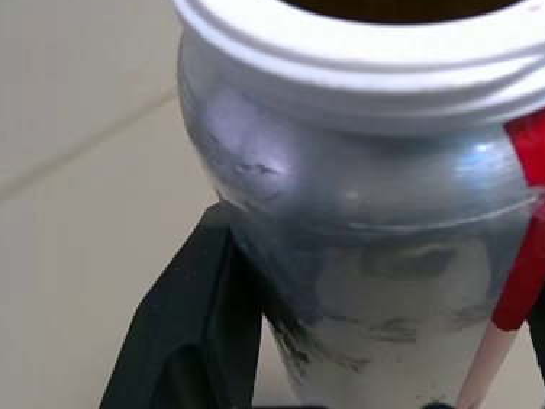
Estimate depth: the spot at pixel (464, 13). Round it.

~8 centimetres.

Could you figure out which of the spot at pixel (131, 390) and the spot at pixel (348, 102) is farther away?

The spot at pixel (131, 390).

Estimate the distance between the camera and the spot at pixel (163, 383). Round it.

~8 centimetres.

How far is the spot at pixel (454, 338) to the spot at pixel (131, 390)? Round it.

~5 centimetres.

